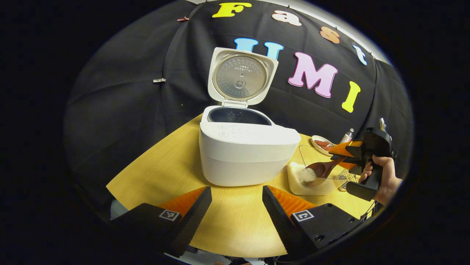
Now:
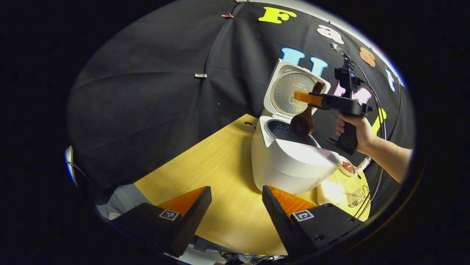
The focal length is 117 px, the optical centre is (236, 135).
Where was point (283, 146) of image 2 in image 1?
[206, 128]
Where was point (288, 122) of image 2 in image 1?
[241, 107]
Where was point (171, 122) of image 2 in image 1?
[139, 130]
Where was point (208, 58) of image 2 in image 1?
[164, 63]
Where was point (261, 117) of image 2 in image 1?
[208, 107]
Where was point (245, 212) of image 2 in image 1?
hidden
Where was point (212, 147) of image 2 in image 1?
[168, 146]
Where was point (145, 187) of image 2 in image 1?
[113, 189]
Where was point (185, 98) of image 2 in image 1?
[147, 105]
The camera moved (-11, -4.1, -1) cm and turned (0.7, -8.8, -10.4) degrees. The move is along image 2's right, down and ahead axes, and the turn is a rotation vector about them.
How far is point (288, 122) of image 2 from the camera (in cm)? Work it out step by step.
Match in image 1: (241, 107)
Lens distortion: too large to triangulate
Estimated depth ≈ 44.7 cm
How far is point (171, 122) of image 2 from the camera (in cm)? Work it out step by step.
Match in image 1: (139, 130)
Lens distortion: too large to triangulate
Estimated depth ≈ 73.1 cm
